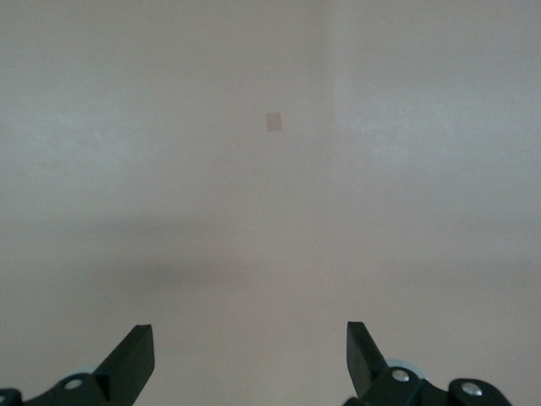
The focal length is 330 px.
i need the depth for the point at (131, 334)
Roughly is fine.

The z-distance from the camera to the point at (131, 334) is 139 millimetres.

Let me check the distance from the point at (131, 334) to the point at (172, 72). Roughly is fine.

A straight line from the point at (131, 334) to the point at (172, 72) would be 495 millimetres long.

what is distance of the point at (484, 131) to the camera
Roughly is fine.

The point at (484, 131) lies at roughly 543 millimetres from the camera.

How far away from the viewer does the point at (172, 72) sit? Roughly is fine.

The image puts the point at (172, 72) at a depth of 537 millimetres.

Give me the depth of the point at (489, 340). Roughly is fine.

The camera sees the point at (489, 340) at a depth of 581 millimetres.

